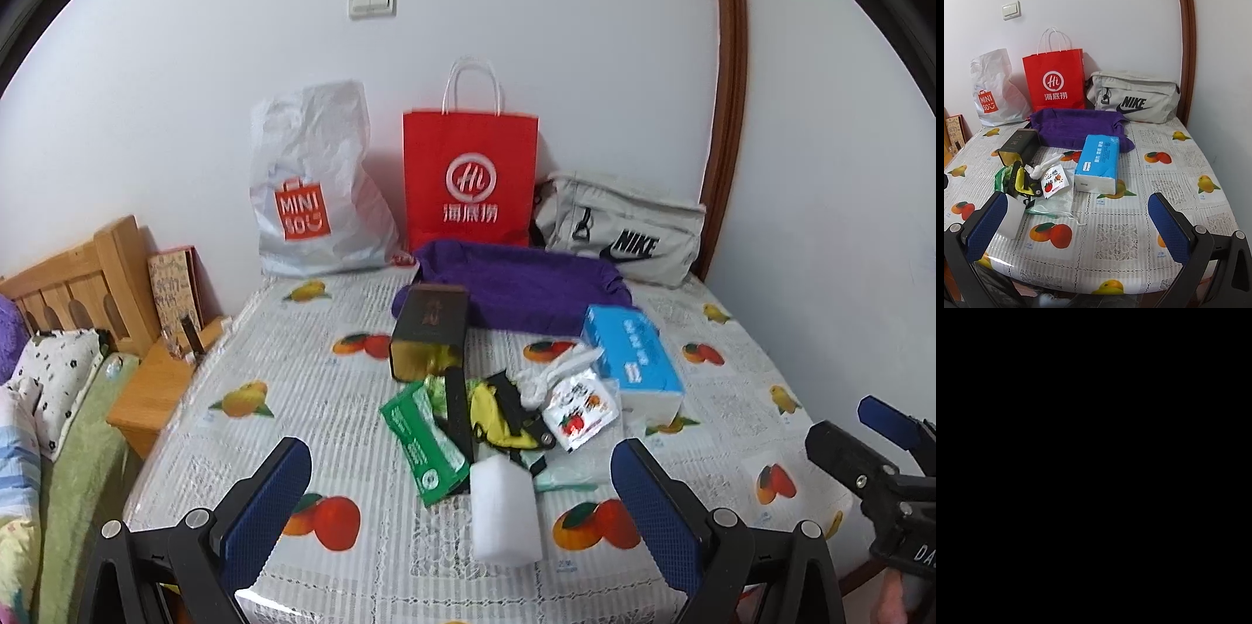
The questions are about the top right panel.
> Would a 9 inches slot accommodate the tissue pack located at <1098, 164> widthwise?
Yes
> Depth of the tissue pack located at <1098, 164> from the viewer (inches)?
13.9 inches
